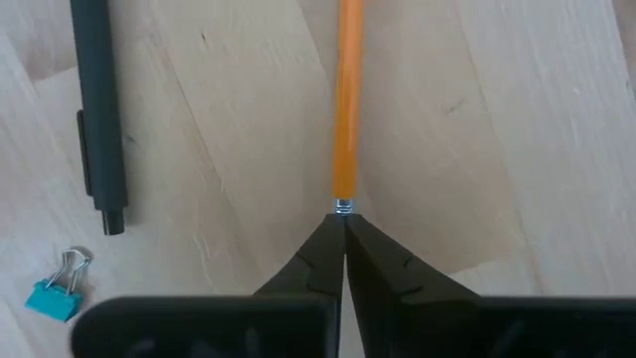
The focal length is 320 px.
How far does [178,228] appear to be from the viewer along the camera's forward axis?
109 millimetres

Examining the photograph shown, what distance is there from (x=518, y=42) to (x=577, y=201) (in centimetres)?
5.7

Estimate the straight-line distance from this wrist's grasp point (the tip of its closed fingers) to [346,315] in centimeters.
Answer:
3.0

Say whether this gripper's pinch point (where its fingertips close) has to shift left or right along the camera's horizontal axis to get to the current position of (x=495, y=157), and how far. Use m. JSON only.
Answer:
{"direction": "right", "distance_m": 0.047}

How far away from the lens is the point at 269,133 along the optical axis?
10.4 cm

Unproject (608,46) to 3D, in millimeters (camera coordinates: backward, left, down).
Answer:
(-99, -90, -41)

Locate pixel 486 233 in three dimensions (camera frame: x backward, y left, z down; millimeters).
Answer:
(-109, -57, 18)

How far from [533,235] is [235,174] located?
0.339 feet

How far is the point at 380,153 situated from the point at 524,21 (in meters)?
0.060

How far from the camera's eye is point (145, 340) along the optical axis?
3.5cm

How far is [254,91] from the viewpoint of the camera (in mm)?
102

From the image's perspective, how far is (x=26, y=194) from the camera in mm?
107

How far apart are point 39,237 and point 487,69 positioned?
0.522 ft

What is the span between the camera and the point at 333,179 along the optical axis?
0.104 metres

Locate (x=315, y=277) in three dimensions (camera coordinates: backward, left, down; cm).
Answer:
(-6.3, 0.1, 1.9)

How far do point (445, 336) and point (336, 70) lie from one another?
82 mm

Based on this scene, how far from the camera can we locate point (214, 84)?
4.00 inches

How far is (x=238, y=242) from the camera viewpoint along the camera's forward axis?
110 mm

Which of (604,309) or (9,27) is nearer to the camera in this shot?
(604,309)

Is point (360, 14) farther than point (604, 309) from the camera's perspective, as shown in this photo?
Yes

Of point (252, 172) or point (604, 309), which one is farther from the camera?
point (252, 172)

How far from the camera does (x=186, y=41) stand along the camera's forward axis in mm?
100

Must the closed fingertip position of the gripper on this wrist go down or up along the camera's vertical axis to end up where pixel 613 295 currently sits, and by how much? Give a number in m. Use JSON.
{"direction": "down", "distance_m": 0.023}

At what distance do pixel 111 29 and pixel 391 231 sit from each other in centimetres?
11.0

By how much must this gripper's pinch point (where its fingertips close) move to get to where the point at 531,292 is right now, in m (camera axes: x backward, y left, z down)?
(-0.003, -0.064, 0.022)
